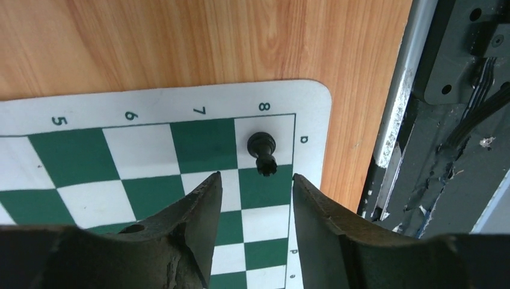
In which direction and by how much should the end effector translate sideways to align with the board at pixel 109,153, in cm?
Left: 8.7 centimeters
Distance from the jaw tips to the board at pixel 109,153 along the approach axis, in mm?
12 millimeters
